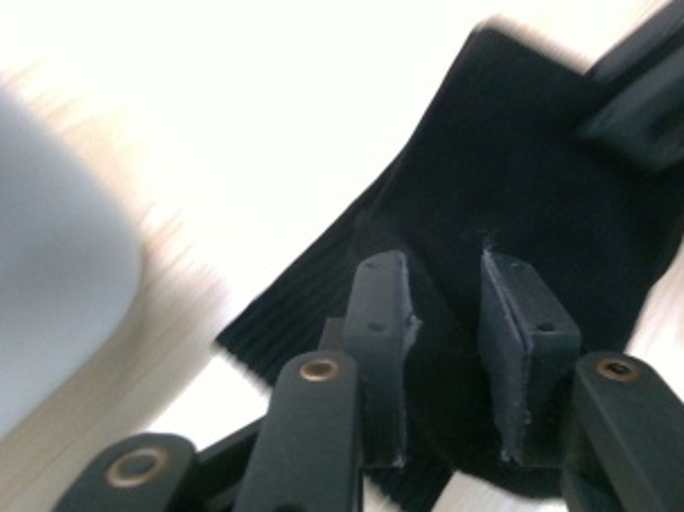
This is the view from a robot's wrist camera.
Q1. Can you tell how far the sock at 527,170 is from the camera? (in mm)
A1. Roughly 116 mm from the viewpoint.

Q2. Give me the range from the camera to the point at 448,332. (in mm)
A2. The depth is 98 mm.

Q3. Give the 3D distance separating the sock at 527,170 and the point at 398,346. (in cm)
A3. approx 6.6 cm

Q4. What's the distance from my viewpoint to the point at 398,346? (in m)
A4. I'd say 0.073 m.

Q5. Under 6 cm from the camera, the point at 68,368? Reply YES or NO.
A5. NO.

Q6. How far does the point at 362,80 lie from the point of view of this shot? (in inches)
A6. Around 6.8 in.

